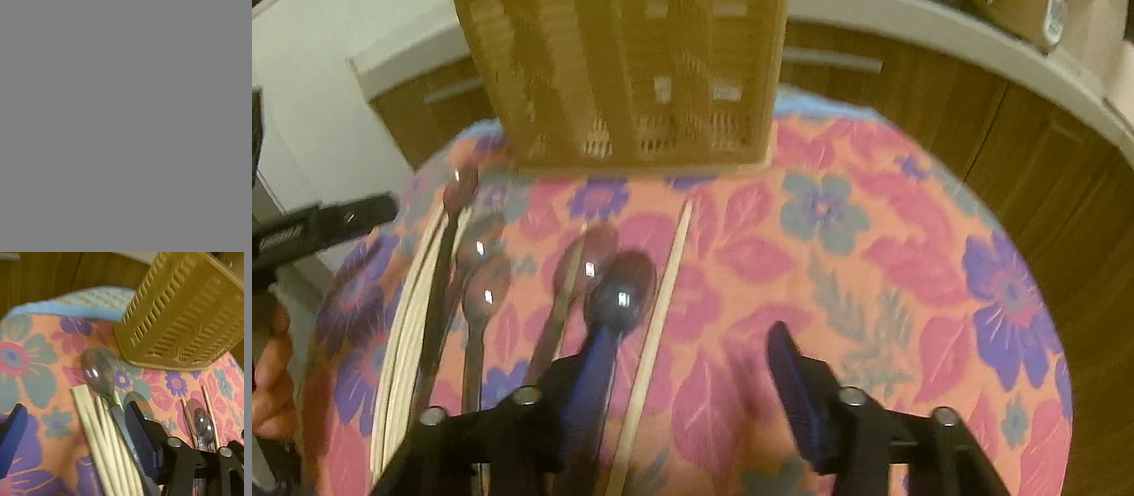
I'd like the distance from the camera to the tan slotted utensil basket at pixel (187, 313). 163 mm
the point at (90, 333) further from lens than the floral cloth at pixel (16, 370)
True or false? true
What's the z-distance of the point at (109, 412) from the camera? 171 mm
Which lies at a shorter distance from the camera: the point at (220, 422) or the point at (77, 404)? the point at (77, 404)
Judging from the image, how far is the tan slotted utensil basket at pixel (187, 313) from the point at (110, 388)? 104 mm
How far away does the point at (110, 388) sit from the point where this was shot? 183 mm
